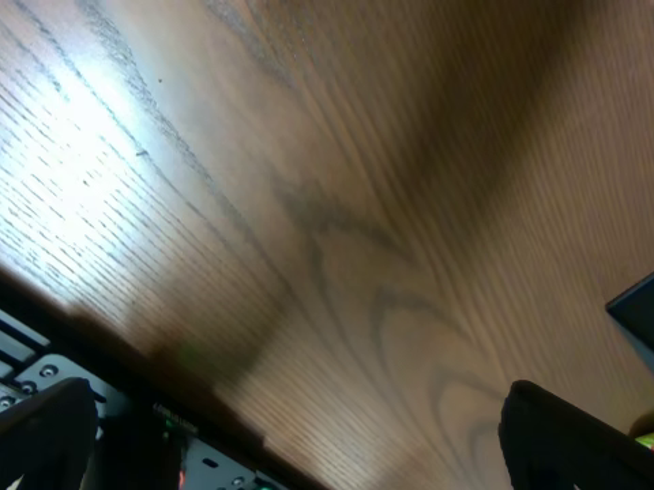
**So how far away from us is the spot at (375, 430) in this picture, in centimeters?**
41 cm.

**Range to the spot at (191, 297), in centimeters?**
28 cm.

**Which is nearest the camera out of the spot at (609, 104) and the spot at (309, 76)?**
The spot at (309, 76).

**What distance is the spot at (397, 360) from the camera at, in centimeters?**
36 cm.

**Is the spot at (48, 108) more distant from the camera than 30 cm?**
No.

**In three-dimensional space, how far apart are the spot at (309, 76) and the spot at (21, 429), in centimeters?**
20 cm.

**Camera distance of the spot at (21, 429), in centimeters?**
7 cm.

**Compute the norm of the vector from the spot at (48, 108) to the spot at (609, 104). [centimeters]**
32 cm.

